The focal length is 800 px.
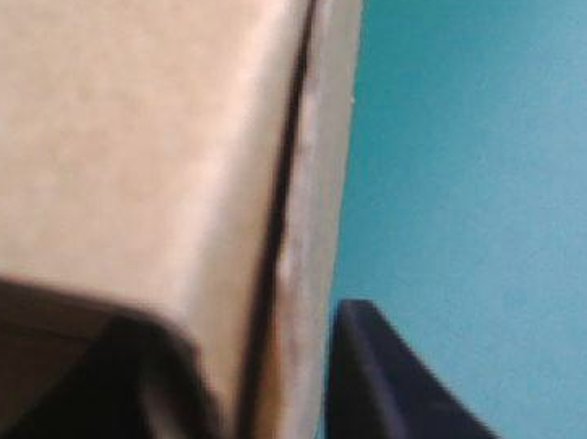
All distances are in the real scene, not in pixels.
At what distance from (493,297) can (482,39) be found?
0.388 ft

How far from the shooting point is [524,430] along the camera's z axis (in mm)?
249

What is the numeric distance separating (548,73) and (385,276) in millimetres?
116

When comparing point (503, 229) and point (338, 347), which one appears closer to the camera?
point (338, 347)

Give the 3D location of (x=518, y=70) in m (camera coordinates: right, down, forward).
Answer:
(0.090, -0.060, 0.325)

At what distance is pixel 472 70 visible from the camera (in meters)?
0.325

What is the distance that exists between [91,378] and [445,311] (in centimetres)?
19.0

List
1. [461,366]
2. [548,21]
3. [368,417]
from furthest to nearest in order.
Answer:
1. [548,21]
2. [461,366]
3. [368,417]

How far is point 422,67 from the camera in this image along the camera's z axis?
0.326 m

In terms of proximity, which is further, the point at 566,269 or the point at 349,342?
the point at 566,269

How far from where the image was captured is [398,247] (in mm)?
281

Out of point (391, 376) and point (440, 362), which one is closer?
point (391, 376)

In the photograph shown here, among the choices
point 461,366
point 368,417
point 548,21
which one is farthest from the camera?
point 548,21

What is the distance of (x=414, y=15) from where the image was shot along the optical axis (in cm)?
34.1

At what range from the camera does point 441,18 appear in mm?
341

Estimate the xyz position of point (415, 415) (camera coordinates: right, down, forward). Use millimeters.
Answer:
(13, 21, 89)

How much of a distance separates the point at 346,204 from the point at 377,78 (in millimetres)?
63

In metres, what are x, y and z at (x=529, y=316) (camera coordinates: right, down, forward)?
(0.075, 0.031, 0.269)

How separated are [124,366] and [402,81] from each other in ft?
0.804

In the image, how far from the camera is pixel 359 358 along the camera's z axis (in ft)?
0.332

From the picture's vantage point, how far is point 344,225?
285mm

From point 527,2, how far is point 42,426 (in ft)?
1.027

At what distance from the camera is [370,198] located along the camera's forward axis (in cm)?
29.1
